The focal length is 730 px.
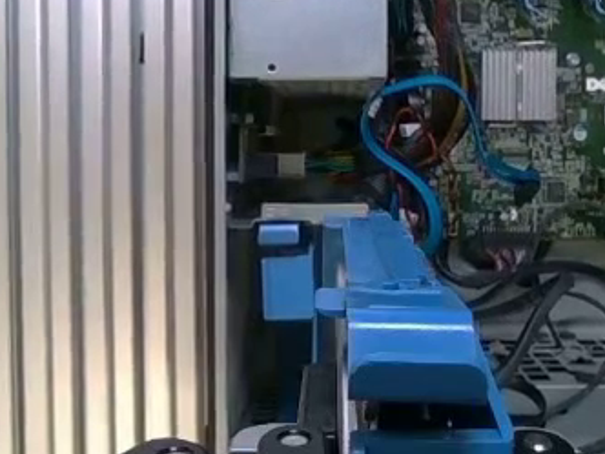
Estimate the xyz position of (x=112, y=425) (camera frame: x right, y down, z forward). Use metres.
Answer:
(-0.118, 0.123, 0.462)

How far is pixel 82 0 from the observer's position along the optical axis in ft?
1.433

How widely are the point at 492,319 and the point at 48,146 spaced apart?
29.2 centimetres

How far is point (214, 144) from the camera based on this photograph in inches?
11.12

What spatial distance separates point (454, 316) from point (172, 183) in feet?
1.154

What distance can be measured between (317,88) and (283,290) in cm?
9.1

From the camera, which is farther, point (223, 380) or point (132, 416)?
point (132, 416)

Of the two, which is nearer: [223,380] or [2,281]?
[223,380]

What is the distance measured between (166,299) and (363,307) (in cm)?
34.4

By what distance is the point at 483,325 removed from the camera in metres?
0.440

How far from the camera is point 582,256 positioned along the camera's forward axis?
17.36 inches

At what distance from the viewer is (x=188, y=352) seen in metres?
0.455

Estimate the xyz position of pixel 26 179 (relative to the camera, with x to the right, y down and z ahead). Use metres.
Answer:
(-0.169, -0.029, 0.447)

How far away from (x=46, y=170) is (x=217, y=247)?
20.8 cm

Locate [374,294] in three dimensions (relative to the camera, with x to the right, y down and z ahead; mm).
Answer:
(13, 12, 133)

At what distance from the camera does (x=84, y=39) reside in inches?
17.28

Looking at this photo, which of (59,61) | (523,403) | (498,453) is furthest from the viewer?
(59,61)

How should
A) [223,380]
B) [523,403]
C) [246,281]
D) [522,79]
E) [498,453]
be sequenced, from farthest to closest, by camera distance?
[522,79]
[523,403]
[246,281]
[223,380]
[498,453]

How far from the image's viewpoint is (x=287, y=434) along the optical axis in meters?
0.127

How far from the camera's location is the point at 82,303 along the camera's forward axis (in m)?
0.458

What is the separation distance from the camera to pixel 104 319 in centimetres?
45.6

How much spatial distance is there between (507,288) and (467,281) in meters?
0.027

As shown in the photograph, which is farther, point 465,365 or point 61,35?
point 61,35
